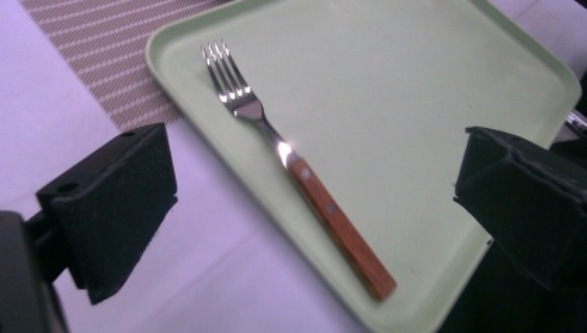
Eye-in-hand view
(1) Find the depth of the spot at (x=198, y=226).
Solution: 17.9 cm.
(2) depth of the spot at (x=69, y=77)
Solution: 19.9 cm.
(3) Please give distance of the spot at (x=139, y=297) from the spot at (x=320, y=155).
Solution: 13.9 cm.
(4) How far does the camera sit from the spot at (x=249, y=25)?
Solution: 25.6 cm.
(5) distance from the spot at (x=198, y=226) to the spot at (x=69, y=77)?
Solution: 13.2 cm.
